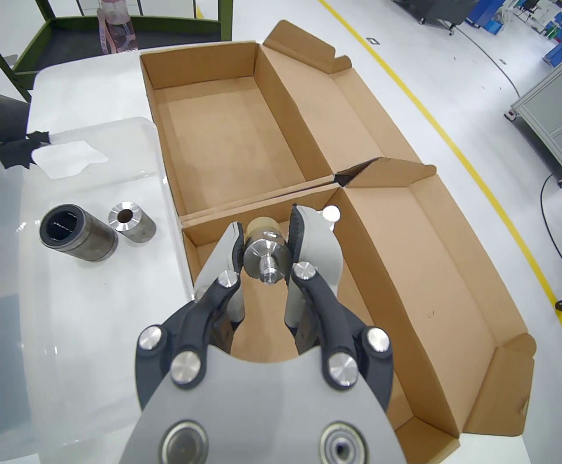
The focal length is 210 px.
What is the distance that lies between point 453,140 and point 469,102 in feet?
2.481

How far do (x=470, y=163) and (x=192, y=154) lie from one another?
6.443 ft

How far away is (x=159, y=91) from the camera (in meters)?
0.387

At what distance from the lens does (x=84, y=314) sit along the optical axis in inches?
9.65

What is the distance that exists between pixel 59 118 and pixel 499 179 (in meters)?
2.405

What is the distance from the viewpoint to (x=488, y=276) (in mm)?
332

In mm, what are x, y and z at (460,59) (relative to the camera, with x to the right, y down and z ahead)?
(2177, -1916, 2200)

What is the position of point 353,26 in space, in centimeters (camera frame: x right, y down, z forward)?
(77.0, -193.8, 192.8)

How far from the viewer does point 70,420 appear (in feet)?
0.663

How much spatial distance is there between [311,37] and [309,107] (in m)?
0.195

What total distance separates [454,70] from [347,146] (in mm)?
2869

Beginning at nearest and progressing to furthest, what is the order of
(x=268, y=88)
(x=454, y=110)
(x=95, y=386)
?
(x=95, y=386) < (x=268, y=88) < (x=454, y=110)

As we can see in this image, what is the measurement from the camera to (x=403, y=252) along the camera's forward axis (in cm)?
28.3

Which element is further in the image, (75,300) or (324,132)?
(324,132)

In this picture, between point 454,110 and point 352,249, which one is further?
point 454,110

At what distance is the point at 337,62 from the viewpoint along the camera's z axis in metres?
0.478

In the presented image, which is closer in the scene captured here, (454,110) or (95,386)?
(95,386)

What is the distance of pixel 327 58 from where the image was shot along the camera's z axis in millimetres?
459

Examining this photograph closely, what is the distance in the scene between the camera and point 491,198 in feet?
4.476

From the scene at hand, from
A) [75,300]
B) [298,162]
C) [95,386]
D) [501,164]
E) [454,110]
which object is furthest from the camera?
[454,110]

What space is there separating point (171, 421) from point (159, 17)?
1126 mm

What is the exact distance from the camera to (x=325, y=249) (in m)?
0.100

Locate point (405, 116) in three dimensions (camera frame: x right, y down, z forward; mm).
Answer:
(960, -792, 1492)
